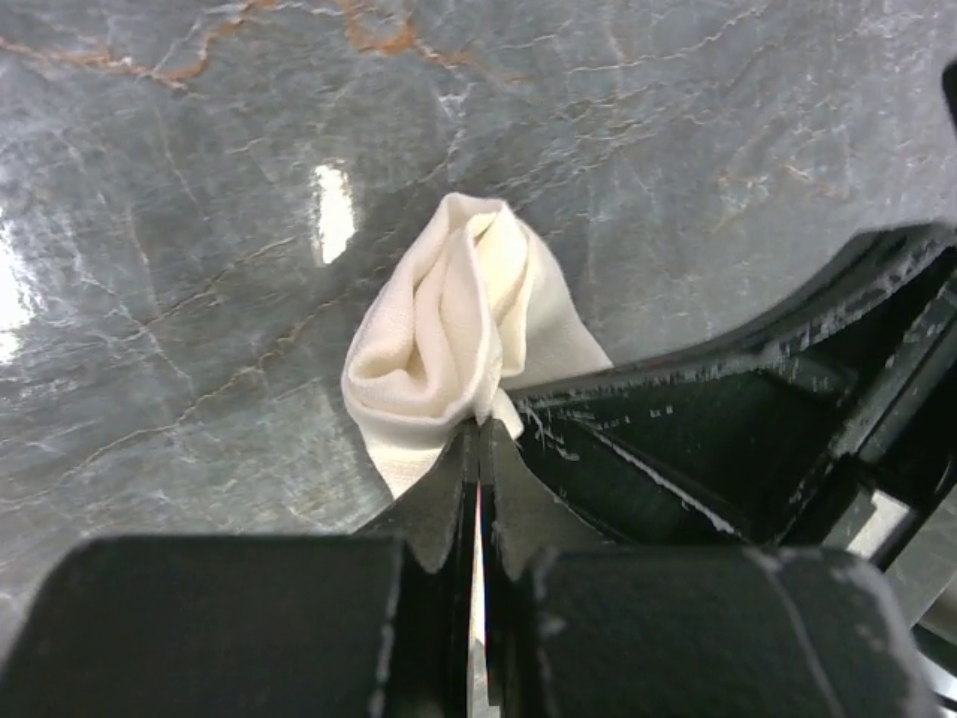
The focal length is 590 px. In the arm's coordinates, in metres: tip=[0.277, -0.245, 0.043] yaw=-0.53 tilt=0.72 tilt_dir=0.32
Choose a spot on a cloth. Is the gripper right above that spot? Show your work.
Cloth: at (450, 331)
Where the gripper would land: (423, 386)
Gap right in the picture ≈ -0.004 m
Gap up in the picture ≈ 0.026 m
Picture right, in the arm's axes = (cos(yaw), sin(yaw)) = (cos(-0.53), sin(-0.53)) = (0.863, -0.506)
Picture up, in the arm's axes = (-sin(yaw), cos(yaw)) = (0.506, 0.863)
Move = gap right × picture right + gap up × picture up = -0.004 × (0.863, -0.506) + 0.026 × (0.506, 0.863) = (0.010, 0.024) m
Goal = tip + move = (0.277, -0.245) + (0.010, 0.024) = (0.287, -0.221) m
Length of the move = √(0.010² + 0.024²) = 0.026 m
Lined up (within 0.02 m)? 0.026 ≥ 0.02, so no
